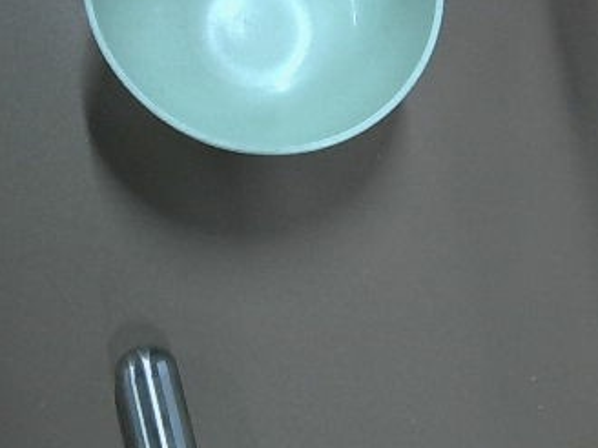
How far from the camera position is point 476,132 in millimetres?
374

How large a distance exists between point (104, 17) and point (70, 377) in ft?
0.459

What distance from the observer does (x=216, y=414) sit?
0.339 metres

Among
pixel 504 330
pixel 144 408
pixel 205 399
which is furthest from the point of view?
pixel 504 330

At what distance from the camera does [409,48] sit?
0.325m

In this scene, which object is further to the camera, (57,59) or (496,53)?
(496,53)

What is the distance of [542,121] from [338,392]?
0.497 feet

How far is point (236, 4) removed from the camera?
355 mm

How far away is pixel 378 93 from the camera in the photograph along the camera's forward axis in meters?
0.321

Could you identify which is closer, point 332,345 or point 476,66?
point 332,345

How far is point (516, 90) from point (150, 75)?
165mm

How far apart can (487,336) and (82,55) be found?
0.208m

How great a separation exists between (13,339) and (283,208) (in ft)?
0.393

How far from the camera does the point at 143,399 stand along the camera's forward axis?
1.042ft

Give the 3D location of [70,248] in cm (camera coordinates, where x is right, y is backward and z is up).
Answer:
(-9.2, -33.7, -1.0)

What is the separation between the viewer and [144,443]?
0.316 metres

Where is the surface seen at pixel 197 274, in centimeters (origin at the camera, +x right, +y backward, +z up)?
(-4.1, -34.4, -2.0)

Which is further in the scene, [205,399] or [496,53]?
[496,53]

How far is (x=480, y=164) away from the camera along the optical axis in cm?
37.2

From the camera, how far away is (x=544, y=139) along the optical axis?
379 millimetres

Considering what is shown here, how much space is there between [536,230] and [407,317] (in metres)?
0.071

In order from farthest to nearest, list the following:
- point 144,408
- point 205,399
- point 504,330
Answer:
point 504,330
point 205,399
point 144,408

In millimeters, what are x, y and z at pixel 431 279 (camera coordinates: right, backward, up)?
(56, -362, -24)
